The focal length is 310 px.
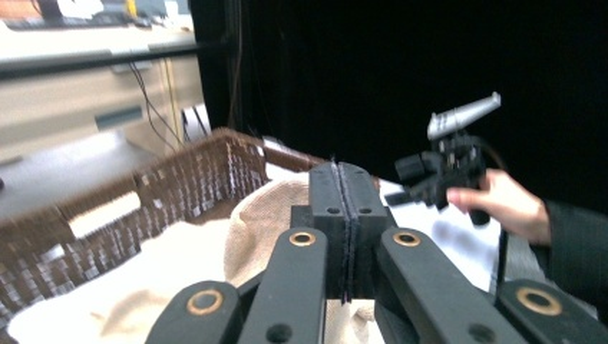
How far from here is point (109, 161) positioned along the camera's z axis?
187.9 centimetres

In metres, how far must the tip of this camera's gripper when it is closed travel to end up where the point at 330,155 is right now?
1.528

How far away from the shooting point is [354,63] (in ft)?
4.391

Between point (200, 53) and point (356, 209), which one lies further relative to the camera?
point (200, 53)

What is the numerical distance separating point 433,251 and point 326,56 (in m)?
1.450

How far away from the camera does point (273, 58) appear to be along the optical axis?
1.596 m

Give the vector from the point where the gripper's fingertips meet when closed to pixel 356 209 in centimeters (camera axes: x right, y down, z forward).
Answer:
(0.4, 0.8, -2.9)

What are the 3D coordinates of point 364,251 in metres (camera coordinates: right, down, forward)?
(0.016, 0.021, 0.082)

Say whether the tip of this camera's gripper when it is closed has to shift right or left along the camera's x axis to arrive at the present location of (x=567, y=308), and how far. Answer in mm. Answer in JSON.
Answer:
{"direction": "right", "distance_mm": 35}

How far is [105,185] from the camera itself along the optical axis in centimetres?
35.5

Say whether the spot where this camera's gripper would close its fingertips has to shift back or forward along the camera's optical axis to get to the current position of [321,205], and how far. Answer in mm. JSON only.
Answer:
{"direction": "back", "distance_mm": 26}

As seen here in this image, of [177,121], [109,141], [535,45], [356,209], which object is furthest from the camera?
[109,141]

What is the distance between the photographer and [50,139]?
1.301m

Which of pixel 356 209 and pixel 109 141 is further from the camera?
pixel 109 141

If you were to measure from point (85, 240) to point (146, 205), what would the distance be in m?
0.077

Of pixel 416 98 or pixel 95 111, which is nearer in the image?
pixel 416 98

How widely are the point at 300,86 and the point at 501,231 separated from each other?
49.37 inches

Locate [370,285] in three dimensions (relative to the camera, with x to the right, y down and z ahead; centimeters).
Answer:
(1.8, 3.1, 8.4)

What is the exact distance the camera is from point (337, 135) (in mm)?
1549

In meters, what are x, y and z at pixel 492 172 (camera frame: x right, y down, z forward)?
(0.243, 0.001, 0.399)

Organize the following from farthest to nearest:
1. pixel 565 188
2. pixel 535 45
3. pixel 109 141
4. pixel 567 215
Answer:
pixel 109 141 → pixel 565 188 → pixel 535 45 → pixel 567 215

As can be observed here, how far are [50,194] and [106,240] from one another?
1588mm

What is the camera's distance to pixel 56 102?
49.90 inches

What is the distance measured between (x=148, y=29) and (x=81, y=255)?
1448mm

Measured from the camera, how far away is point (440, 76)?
3.745 feet

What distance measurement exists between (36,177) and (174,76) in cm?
94.6

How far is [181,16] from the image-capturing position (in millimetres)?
1651
